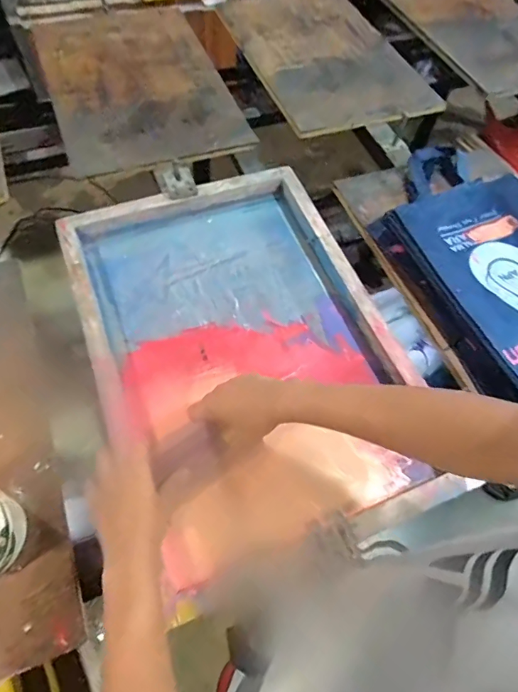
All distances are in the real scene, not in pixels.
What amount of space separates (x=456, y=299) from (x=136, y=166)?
2.297ft

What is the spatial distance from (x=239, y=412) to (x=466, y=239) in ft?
1.91

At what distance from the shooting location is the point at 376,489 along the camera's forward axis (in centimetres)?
60.9

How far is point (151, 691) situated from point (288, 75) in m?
1.20

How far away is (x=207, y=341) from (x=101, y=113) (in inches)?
25.59

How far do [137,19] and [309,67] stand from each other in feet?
1.60

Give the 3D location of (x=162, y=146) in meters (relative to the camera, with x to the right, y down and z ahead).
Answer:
(-0.215, -0.442, 0.953)

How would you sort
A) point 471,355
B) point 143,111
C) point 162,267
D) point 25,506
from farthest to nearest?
point 143,111, point 162,267, point 471,355, point 25,506

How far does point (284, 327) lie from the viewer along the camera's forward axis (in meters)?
0.72

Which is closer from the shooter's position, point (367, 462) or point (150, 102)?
point (367, 462)

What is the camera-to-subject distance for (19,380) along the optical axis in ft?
2.18

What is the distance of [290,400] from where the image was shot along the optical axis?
0.46 metres

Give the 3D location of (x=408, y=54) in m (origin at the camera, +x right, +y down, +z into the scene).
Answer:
(0.488, -0.954, 1.408)

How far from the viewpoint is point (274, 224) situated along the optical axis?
82.6 centimetres

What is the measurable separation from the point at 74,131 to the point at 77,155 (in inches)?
2.03

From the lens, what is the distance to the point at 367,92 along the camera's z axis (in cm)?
112.5

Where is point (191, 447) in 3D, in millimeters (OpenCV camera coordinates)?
(-84, 126, 535)

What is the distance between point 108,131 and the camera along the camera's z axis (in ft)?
3.11

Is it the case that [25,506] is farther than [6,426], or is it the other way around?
[6,426]

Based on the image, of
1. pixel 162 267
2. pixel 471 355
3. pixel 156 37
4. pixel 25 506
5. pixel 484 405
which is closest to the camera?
pixel 484 405

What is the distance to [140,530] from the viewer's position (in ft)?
1.48

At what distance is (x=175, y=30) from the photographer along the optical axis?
3.736 ft

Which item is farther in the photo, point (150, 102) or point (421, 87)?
point (421, 87)
